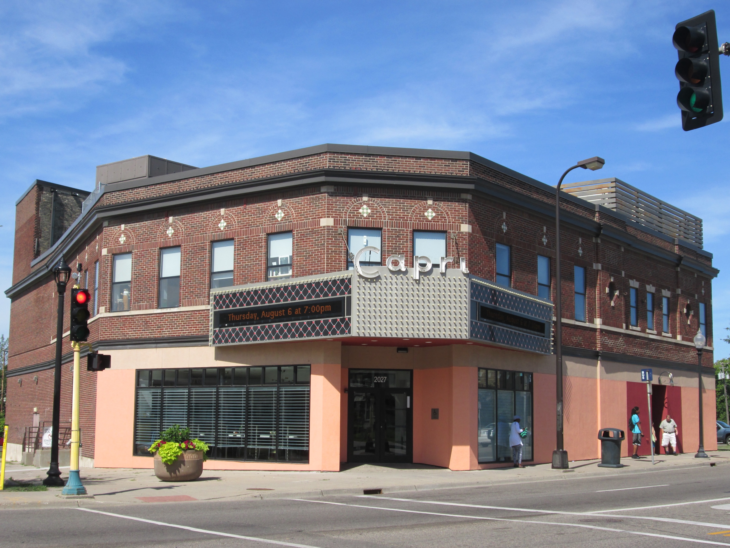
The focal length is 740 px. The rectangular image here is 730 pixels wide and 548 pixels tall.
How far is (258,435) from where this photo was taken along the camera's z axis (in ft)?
74.8

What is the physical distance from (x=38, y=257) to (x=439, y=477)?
28540mm

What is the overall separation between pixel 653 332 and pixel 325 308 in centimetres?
1931

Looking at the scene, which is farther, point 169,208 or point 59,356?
point 169,208

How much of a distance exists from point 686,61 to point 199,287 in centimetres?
1864

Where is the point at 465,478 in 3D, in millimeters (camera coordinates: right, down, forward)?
(2743, 5577, 20109)

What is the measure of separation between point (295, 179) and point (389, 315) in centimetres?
546

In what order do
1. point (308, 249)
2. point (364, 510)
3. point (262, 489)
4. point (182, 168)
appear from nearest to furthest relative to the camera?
point (364, 510) < point (262, 489) < point (308, 249) < point (182, 168)

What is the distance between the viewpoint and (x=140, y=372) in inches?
993

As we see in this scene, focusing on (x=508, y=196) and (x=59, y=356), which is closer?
(x=59, y=356)

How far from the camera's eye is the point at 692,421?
1426 inches

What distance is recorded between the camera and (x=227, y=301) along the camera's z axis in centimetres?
2331

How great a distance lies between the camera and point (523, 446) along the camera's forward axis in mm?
25312

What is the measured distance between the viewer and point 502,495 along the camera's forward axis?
661 inches

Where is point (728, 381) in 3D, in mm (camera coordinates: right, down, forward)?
(36865, 10854, 74688)

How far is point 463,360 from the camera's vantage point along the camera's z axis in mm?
22688

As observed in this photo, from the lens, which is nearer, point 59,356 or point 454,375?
point 59,356

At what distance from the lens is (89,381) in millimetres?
26859

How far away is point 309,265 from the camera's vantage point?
73.3ft

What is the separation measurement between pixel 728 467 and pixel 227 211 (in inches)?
801

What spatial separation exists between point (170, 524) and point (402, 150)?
14.2 meters

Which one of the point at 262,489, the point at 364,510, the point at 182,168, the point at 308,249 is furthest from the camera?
the point at 182,168

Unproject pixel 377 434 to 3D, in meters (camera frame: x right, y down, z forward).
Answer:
(0.39, 5.05, 23.22)
